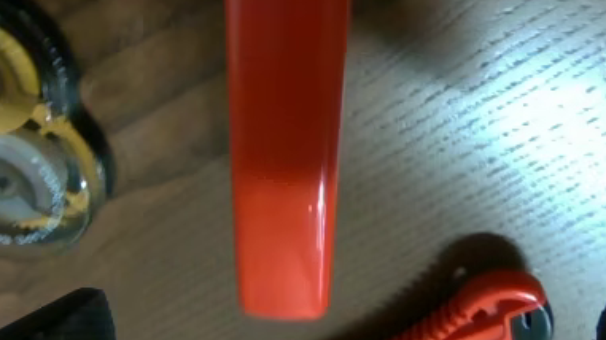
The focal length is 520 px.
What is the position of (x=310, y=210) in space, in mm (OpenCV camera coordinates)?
(2, 8, 101)

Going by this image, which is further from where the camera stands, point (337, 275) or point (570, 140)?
point (337, 275)

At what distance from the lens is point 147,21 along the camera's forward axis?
0.124m

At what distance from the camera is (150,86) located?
0.437ft

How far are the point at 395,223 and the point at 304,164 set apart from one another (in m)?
0.062

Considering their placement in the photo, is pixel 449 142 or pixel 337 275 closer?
pixel 449 142

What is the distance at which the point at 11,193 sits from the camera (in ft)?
0.452

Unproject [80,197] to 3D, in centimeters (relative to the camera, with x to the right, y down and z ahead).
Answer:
(-5.8, 0.7, 14.2)

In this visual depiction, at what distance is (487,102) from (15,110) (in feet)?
0.373

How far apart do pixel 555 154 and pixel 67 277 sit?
0.152 metres

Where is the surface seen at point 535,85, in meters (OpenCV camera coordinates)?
(0.058, -0.021, 0.123)

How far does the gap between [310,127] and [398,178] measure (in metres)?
0.056

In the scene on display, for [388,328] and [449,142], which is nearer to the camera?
[449,142]

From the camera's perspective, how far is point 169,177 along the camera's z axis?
0.485 feet

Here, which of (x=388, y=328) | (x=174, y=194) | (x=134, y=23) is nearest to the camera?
(x=134, y=23)

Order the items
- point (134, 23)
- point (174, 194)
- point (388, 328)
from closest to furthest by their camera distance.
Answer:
point (134, 23)
point (174, 194)
point (388, 328)

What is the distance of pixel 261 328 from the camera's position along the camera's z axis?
0.178m

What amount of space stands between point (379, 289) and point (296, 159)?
3.30 inches

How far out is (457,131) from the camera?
0.434 ft

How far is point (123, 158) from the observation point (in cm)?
14.6

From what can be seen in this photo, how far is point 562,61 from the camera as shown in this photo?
0.119m

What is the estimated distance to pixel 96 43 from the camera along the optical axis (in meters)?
0.128

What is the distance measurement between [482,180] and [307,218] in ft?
0.204
